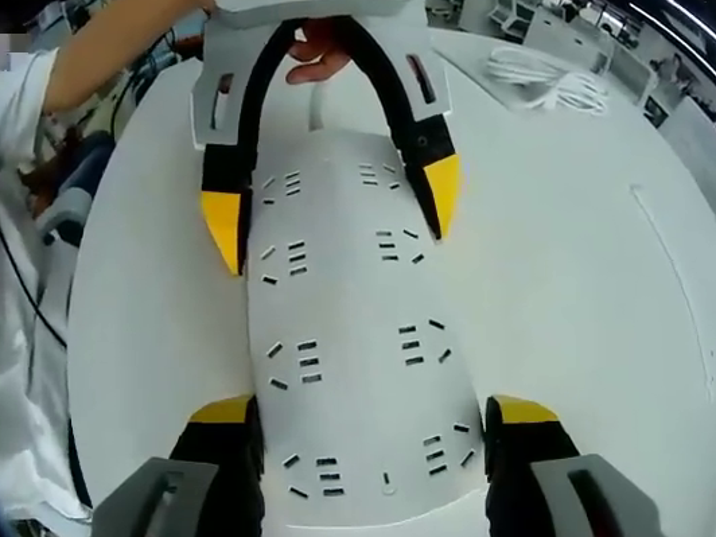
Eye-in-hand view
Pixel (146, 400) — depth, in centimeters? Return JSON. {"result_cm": 11.5}
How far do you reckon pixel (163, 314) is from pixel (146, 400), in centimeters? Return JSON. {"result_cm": 5.3}
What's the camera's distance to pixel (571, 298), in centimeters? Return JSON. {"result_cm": 15.0}
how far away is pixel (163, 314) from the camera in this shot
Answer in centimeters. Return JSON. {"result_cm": 13.8}
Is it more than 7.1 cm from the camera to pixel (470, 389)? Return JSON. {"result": true}
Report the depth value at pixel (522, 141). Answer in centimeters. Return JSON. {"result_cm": 21.9}
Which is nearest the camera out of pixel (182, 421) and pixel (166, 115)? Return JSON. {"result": "pixel (182, 421)"}
